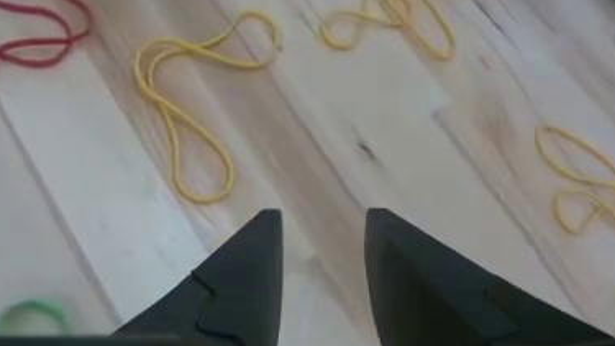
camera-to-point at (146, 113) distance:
24 centimeters
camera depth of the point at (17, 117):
22 centimeters
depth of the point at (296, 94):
28 centimeters
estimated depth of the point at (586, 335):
6 centimeters
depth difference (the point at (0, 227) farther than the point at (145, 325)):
14 centimeters
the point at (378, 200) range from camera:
28 centimeters
